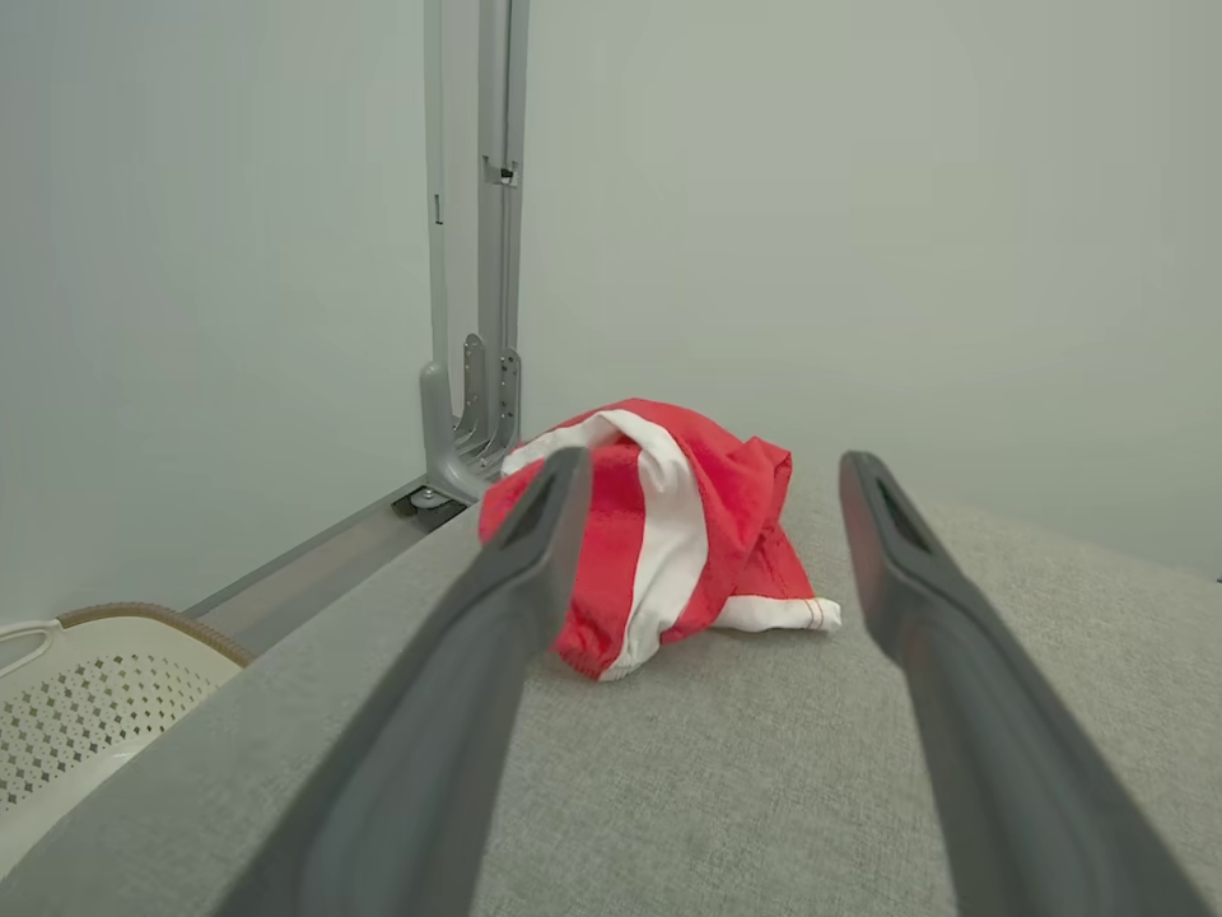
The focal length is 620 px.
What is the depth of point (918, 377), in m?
0.737
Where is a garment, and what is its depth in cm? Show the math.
Position in the image: (661, 536)
Edge pixels: (620, 402), (675, 642)
Size in the image = √((675 − 620)² + (642 − 402)²) = 246 px
Physical size ≈ 11.2 cm
Distance from the camera = focal length × physical size / size in the image = 620 × 11.2 / 246 = 28.2 cm
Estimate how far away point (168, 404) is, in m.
0.546
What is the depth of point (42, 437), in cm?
46.9
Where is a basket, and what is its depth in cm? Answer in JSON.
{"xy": [26, 727], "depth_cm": 51.3}
